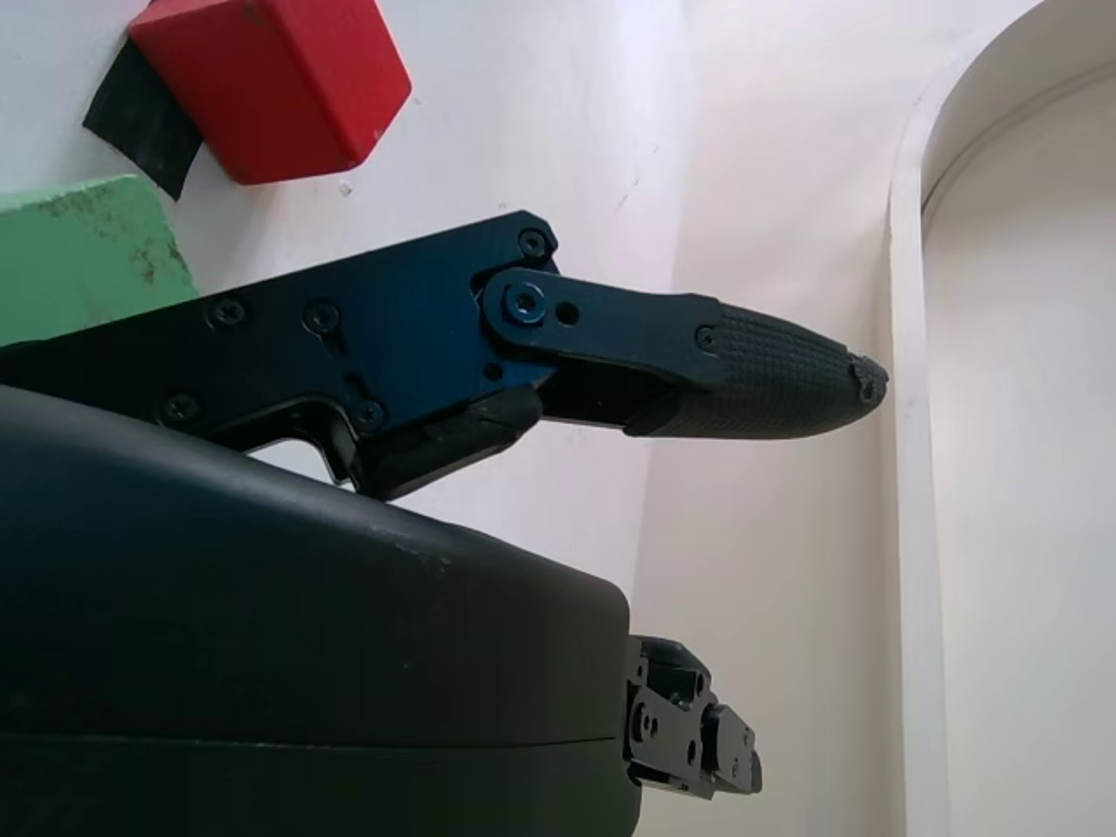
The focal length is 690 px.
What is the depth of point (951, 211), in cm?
80.6
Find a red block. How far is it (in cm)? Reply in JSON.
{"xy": [292, 88], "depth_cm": 17.6}
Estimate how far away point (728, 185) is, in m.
0.878
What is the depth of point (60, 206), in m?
0.114
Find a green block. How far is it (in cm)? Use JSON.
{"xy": [91, 257], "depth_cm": 12.0}
